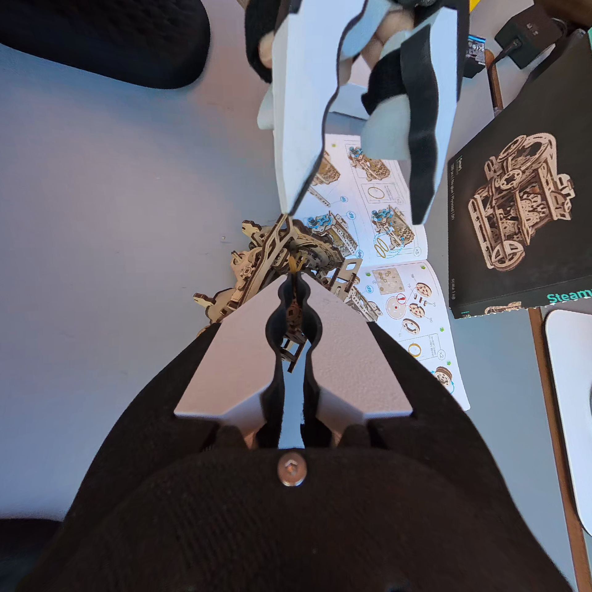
**Say the depth of the surface at (x=524, y=288). Measure in cm.**
The surface at (x=524, y=288) sits about 19.2 cm away.

**Out of the smooth grey tabletop @ (x=96, y=192) and the surface at (x=201, y=59), which one is the farther away?**
That would be the surface at (x=201, y=59).

**What's the spatial distance between the smooth grey tabletop @ (x=96, y=192) and the surface at (x=44, y=482) (cm)?**
Straight line: 20.2 cm.

**How much distance separates the camera from the surface at (x=568, y=512) (cm)?**
That's 24.1 cm.

**What's the as-the-crow-flies distance from the surface at (x=524, y=288) to the surface at (x=568, y=512) (cm)?**
They're about 23.8 cm apart.

**How far are the surface at (x=140, y=332) and the surface at (x=240, y=414) from each other (cm)?**
Roughly 15.5 cm in a straight line.

**Find the real distance, not the image one, between the surface at (x=186, y=298) and the surface at (x=201, y=59). Measure in cm.**
23.6 cm

